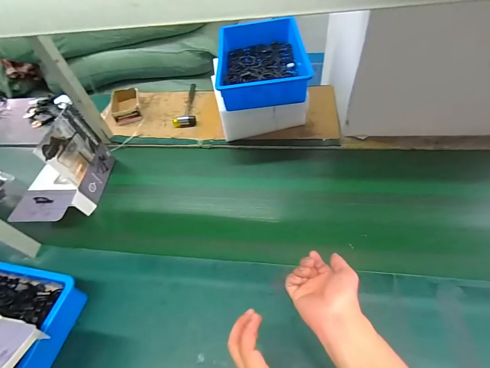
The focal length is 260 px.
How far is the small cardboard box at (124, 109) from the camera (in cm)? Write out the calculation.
Opposite edges: (120, 89), (126, 123)
True span ≈ 14.1 cm
Apparent span = √((126 − 120)² + (123 − 89)²) = 35 px
Distance = focal length × true span / apparent span = 260 × 14.1 / 35 = 104.7 cm
